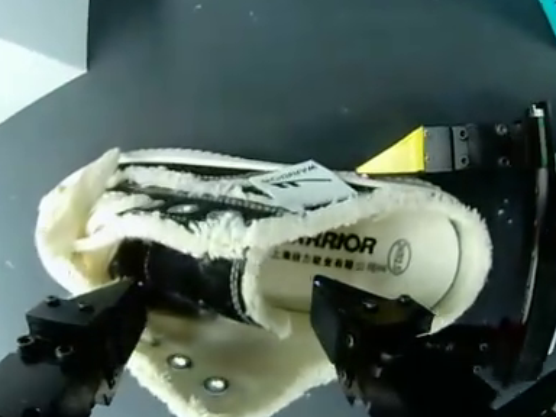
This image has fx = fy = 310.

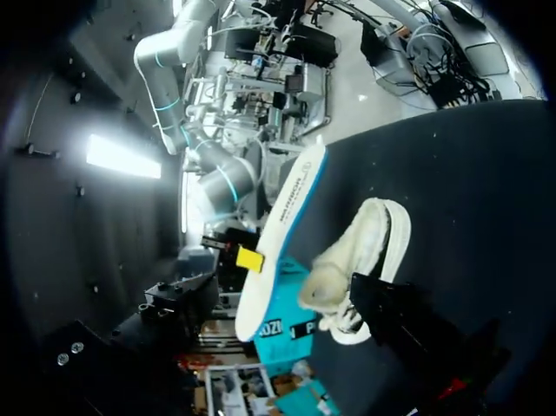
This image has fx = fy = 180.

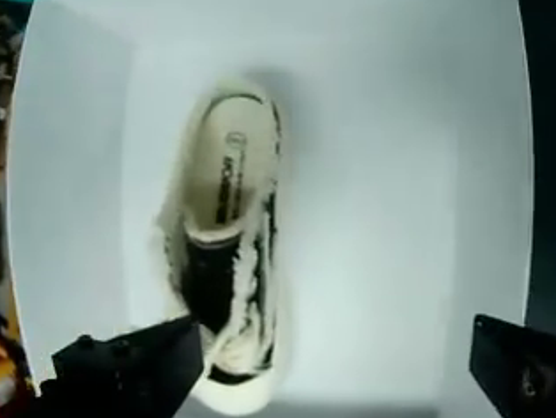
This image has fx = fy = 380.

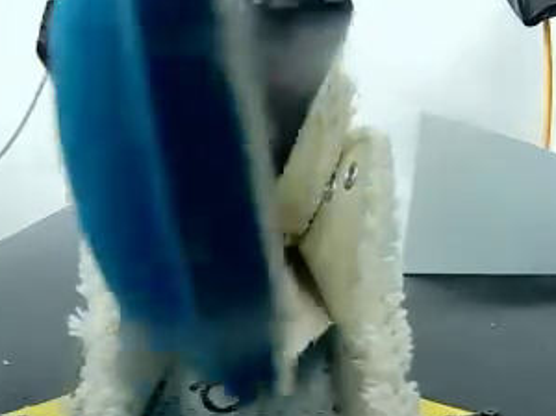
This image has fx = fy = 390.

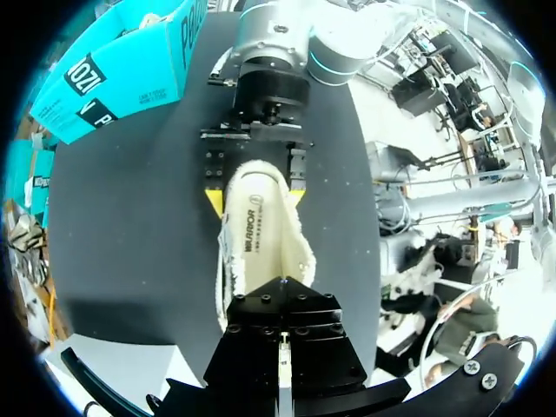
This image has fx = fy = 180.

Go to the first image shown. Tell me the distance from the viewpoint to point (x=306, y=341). Around 12.3 cm.
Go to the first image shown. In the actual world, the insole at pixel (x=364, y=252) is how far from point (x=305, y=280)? Around 3.3 cm.
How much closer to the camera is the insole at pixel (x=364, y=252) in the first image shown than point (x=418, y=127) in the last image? 156.4 cm.
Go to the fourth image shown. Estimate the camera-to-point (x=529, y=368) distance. Around 17.1 cm.
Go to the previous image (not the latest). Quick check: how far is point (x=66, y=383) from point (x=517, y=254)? Around 42.4 cm.
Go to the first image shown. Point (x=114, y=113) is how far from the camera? Around 19.3 cm.
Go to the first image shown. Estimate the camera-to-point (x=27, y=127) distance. Around 21.1 cm.
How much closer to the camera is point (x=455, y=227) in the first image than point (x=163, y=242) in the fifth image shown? 7.1 cm.
